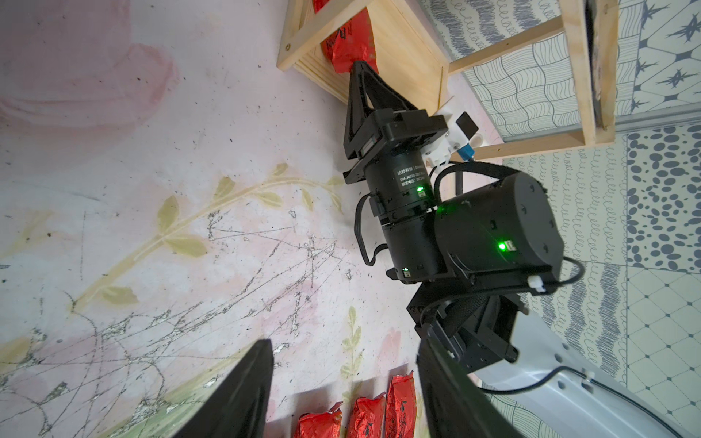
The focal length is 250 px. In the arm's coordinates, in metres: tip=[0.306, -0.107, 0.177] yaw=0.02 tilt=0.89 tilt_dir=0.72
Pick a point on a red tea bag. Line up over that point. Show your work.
Red tea bag: at (347, 46)
Going straight down, the gripper lands at: (219, 285)
Error right in the image ≈ 0.095 m
Error up in the image ≈ 0.215 m
Image right, in the arm's axes = (cos(yaw), sin(yaw)) = (cos(0.02), sin(0.02)) = (1.000, 0.020)
Image up, in the arm's axes = (-sin(yaw), cos(yaw)) = (-0.020, 1.000)
Move = error right × image right + error up × image up = 0.095 × (1.000, 0.020) + 0.215 × (-0.020, 1.000) = (0.091, 0.217) m
Target = tip + move = (0.306, -0.107) + (0.091, 0.217) = (0.397, 0.110) m
Length of the move = √(0.091² + 0.217²) = 0.235 m
Lined up already (within 0.02 m)? 0.235 ≥ 0.02, so no
